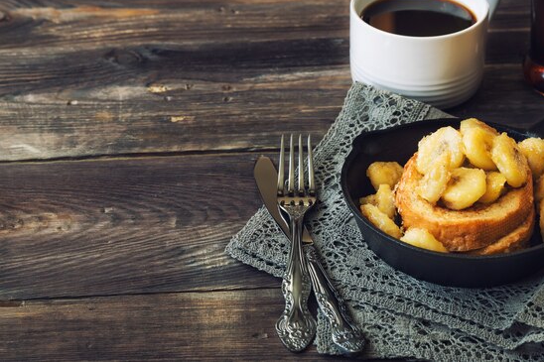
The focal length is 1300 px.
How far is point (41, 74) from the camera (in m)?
1.16
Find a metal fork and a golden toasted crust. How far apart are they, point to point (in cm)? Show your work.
Metal fork: pixel (296, 272), depth ~ 87.1 cm
Golden toasted crust: pixel (464, 220), depth ~ 84.4 cm
Offset across the image ~ 11.5 cm
Depth offset = 87.1 - 84.4 = 2.7 cm
Distance = sqrt(offset across the image**2 + depth offset**2) = sqrt(11.5**2 + 2.7**2) = 11.8 cm
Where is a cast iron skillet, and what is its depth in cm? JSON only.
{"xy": [460, 262], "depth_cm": 82.1}
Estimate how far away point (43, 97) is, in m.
1.12
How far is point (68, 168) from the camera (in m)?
1.02
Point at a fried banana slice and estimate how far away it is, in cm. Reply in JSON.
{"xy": [509, 160], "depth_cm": 85.8}
